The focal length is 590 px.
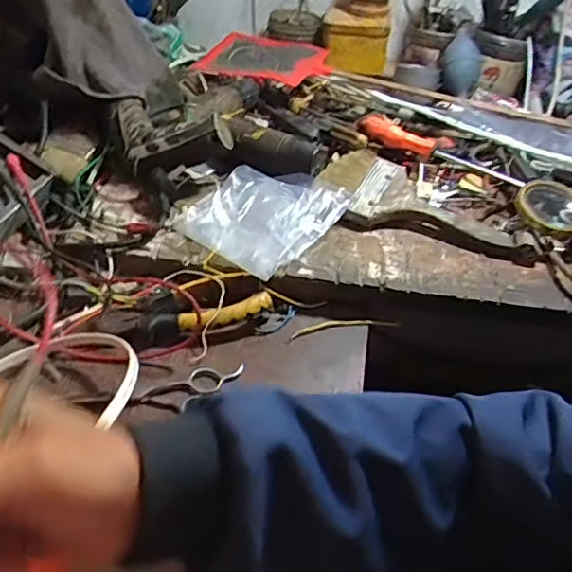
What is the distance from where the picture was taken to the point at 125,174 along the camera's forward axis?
65.9cm

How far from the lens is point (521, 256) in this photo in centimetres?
57.0

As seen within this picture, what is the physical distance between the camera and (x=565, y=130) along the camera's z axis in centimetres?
73.2

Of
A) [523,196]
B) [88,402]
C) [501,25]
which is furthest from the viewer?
[501,25]

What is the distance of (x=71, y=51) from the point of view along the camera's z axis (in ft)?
2.064

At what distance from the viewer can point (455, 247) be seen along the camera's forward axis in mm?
583

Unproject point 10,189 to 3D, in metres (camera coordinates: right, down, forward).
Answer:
(-0.245, -0.086, 0.527)

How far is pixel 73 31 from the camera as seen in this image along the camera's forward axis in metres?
0.628

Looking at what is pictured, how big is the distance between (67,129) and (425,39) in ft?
1.851

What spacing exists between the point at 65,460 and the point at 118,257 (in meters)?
0.309

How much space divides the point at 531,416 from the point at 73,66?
1.837 ft

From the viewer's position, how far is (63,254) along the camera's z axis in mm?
530

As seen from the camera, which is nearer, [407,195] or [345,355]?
[345,355]

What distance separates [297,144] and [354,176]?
0.228ft

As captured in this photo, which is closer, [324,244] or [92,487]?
[92,487]

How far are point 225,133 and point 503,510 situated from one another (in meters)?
0.430

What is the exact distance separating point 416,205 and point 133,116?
1.037 feet

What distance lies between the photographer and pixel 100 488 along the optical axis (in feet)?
0.821

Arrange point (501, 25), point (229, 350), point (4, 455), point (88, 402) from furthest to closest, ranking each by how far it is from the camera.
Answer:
point (501, 25), point (229, 350), point (88, 402), point (4, 455)

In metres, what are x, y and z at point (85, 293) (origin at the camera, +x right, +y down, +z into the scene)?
(-0.172, 0.006, 0.509)

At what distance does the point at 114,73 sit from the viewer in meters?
0.679

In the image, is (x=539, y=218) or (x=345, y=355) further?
(x=539, y=218)

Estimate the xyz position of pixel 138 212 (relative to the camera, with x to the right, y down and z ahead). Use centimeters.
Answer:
(-14.6, -7.3, 58.7)
